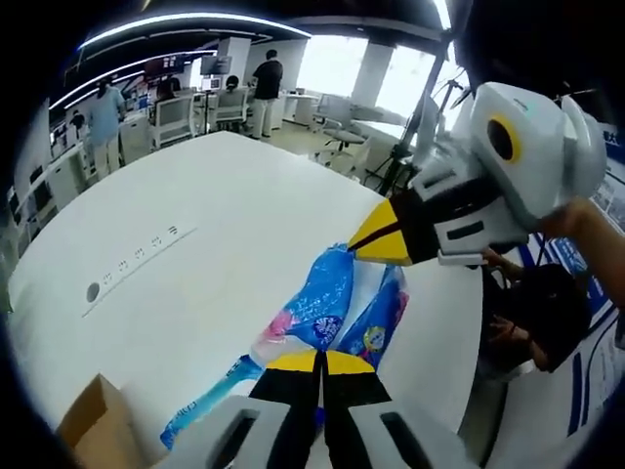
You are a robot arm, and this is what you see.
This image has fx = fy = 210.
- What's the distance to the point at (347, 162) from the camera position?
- 254.1 centimetres.
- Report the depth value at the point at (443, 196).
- 12.0 centimetres.
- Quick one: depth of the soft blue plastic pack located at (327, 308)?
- 13.6 centimetres.
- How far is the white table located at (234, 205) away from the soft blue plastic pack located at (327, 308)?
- 35.3 centimetres.
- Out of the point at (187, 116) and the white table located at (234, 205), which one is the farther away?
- The point at (187, 116).
